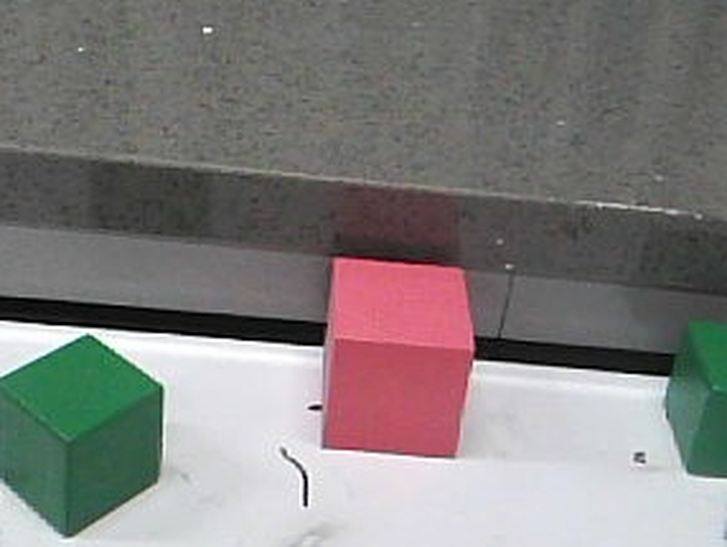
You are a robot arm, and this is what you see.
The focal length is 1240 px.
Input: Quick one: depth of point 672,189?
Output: 23.1 inches.
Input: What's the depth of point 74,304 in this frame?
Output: 23.9 inches.
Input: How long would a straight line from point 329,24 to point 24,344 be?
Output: 9.9 inches.
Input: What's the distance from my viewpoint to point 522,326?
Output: 24.0 inches.
